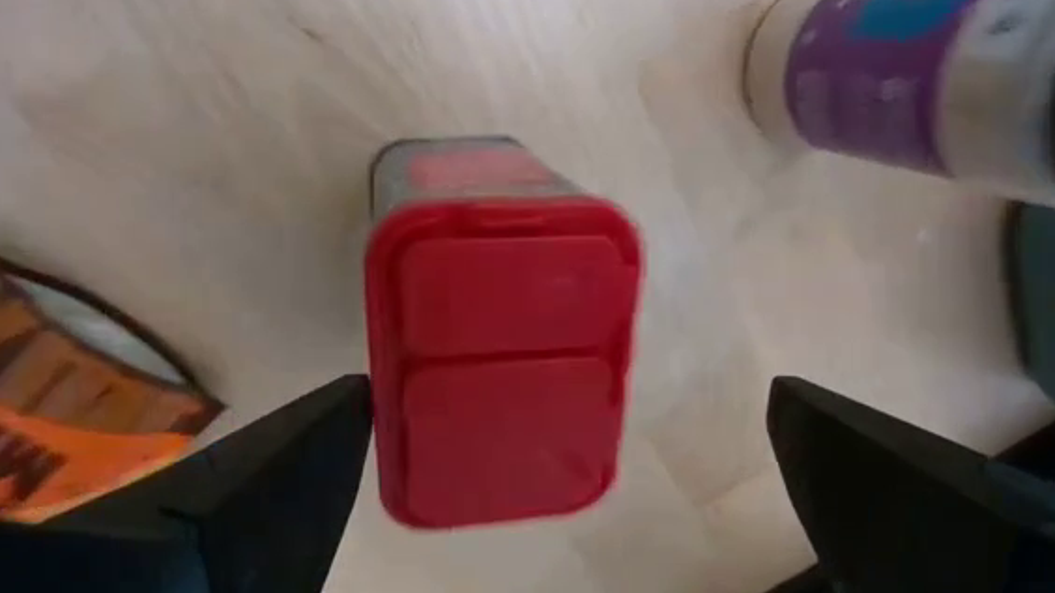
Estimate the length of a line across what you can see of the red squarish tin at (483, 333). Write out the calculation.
Real size ≈ 4.6 cm
Edges: (367, 333), (631, 333)
Apparent size = 631 − 367 = 264 px
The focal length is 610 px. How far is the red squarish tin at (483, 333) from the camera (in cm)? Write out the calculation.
Distance from the camera = focal length × real size / apparent size = 610 × 4.6 / 264 = 10.6 cm
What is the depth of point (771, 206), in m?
0.20
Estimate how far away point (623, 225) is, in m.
0.10
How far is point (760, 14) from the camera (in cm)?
17.2
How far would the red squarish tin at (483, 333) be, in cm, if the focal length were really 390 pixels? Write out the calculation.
Distance from the camera = focal length × real size / apparent size = 390 × 4.6 / 264 = 6.8 cm
